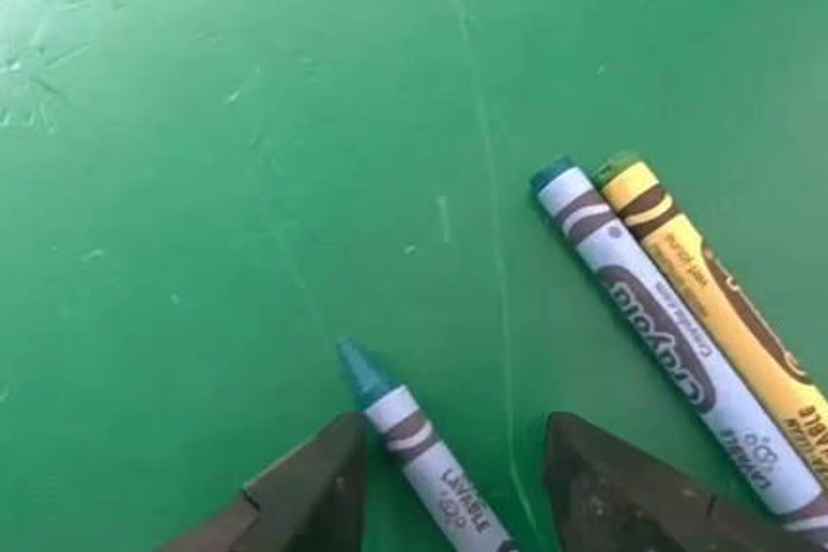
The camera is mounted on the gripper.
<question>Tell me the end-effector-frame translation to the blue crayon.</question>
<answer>0.1 inches left, then 0.2 inches down, then 0.5 inches back</answer>
